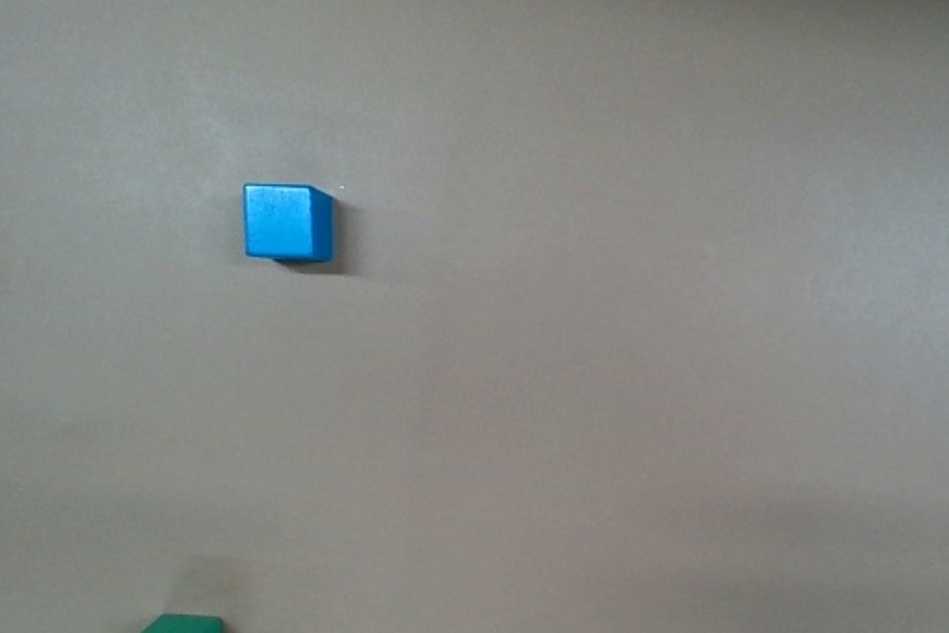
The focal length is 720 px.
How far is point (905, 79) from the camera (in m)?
0.55
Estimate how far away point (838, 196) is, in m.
0.57
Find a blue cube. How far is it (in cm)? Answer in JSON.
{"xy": [287, 222], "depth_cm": 50.6}
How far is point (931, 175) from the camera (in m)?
0.57
